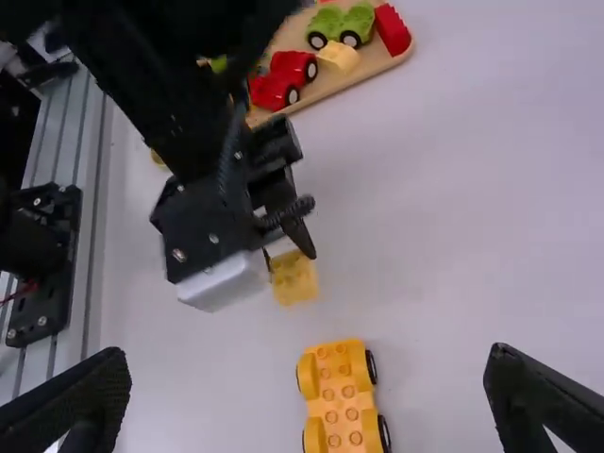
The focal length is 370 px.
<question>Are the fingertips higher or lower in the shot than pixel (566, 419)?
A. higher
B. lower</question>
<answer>A. higher</answer>
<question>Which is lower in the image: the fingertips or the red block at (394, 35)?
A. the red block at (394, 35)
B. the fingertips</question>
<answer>B. the fingertips</answer>
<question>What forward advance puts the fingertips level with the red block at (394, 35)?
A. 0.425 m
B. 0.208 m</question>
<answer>A. 0.425 m</answer>
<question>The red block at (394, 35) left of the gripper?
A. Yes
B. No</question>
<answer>B. No</answer>
